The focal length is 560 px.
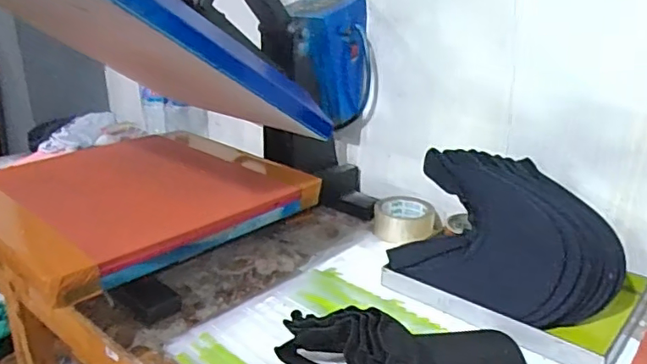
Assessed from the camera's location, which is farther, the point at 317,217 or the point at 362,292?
the point at 317,217

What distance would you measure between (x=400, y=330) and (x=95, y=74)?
1.311 meters

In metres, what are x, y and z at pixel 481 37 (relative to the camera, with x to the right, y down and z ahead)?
(0.236, -0.216, 0.833)

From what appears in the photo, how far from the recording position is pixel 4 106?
1.552m

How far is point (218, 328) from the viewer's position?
70.2cm

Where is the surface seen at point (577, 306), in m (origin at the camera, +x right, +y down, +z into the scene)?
(0.313, 0.153, 0.688)

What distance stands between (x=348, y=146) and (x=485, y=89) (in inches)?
11.52

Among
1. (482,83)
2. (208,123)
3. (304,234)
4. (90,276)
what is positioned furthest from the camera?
(208,123)

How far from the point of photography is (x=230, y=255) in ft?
2.898

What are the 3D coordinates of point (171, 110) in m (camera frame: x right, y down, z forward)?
(-0.356, -0.167, 1.302)

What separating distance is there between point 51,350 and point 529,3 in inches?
39.48

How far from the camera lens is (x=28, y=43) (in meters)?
1.430

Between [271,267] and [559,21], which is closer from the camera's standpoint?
[559,21]

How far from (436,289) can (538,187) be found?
190 millimetres

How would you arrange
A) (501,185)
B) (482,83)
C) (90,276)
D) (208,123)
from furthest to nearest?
(208,123)
(482,83)
(501,185)
(90,276)

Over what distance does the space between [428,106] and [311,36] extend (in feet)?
0.727

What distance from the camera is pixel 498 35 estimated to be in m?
0.817

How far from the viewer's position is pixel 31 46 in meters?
1.437

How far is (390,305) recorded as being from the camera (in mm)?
753

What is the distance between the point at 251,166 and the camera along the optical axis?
39.17 inches

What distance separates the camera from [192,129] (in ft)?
4.313

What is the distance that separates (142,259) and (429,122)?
518mm

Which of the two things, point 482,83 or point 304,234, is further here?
point 304,234
